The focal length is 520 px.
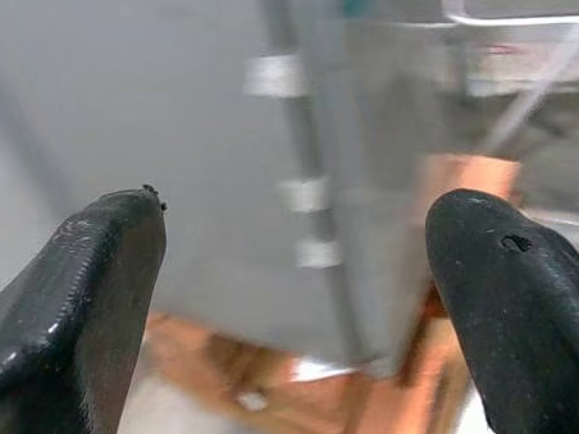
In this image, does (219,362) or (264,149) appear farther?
(219,362)

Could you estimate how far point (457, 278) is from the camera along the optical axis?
9.4 centimetres

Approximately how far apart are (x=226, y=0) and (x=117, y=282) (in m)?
0.318

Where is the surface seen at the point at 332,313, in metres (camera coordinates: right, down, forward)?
(0.046, 0.105, 0.581)

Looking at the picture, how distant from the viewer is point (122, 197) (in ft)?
0.291

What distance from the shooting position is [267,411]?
81.9 cm

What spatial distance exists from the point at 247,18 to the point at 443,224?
0.294 metres

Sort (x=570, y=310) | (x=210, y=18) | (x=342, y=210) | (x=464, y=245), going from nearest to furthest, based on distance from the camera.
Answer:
(x=570, y=310)
(x=464, y=245)
(x=210, y=18)
(x=342, y=210)

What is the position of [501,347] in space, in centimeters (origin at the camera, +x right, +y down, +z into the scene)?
(3.1, 1.9, 7.8)

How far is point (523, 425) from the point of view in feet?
0.237

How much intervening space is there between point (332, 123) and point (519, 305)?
0.344 meters

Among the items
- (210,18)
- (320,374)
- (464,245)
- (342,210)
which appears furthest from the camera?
(320,374)

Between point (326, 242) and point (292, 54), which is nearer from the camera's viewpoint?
point (292, 54)

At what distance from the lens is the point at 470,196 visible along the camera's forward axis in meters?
0.097

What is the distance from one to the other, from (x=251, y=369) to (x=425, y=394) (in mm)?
268

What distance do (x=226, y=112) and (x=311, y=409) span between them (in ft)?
1.597

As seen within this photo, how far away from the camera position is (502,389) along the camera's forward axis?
3.06 inches

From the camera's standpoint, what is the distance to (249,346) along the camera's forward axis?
788 millimetres

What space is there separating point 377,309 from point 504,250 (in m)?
0.529

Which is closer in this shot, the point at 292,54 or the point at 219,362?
the point at 292,54

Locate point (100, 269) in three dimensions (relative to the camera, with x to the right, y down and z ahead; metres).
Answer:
(-0.025, 0.007, 0.067)

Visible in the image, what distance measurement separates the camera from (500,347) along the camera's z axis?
78mm

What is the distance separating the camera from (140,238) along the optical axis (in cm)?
8.5
